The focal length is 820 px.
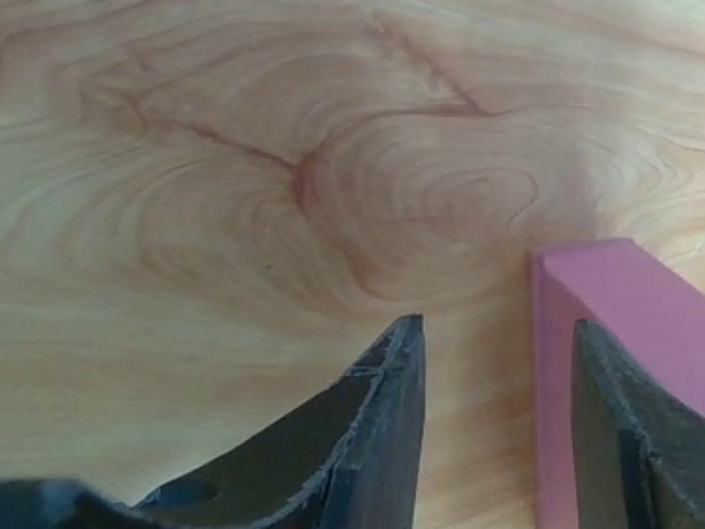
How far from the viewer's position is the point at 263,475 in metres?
0.081

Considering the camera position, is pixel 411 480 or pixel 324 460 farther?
pixel 411 480

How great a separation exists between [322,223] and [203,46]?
0.121 ft

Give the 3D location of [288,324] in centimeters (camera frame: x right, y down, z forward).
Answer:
(-1.1, 1.0, 14.9)

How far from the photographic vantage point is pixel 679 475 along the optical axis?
0.076 m

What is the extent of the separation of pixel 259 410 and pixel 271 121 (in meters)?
0.051

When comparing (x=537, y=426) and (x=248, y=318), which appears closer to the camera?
(x=248, y=318)

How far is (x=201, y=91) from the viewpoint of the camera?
13.0 centimetres

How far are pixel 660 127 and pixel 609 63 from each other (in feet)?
0.096

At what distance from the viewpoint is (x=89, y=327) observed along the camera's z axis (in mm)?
129

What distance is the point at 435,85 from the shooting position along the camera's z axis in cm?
15.6

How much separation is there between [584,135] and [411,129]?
53 mm

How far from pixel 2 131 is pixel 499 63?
0.303 feet

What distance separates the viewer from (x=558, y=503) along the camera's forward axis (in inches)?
7.84

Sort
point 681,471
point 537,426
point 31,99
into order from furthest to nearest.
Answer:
point 537,426 → point 31,99 → point 681,471

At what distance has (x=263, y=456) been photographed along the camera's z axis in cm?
8.8

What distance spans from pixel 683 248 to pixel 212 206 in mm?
146

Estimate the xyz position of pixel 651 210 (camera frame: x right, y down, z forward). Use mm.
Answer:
(80, -14, 209)

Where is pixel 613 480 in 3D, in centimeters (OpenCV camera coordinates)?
(2.8, 2.3, 8.5)

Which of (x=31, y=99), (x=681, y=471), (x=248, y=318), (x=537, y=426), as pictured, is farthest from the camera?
(x=537, y=426)

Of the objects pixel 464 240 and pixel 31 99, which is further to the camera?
pixel 464 240

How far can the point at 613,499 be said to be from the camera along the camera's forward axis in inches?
3.36

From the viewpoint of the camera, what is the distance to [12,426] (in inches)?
4.96
